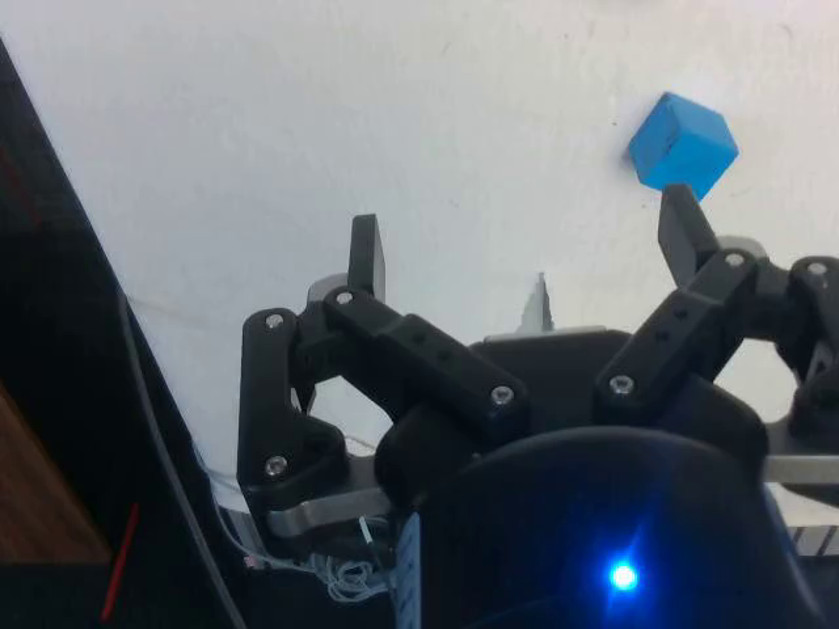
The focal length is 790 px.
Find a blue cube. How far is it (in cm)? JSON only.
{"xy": [683, 144], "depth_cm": 54.1}
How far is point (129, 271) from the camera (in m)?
0.704
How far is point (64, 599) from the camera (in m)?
1.175
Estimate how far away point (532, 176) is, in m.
0.623
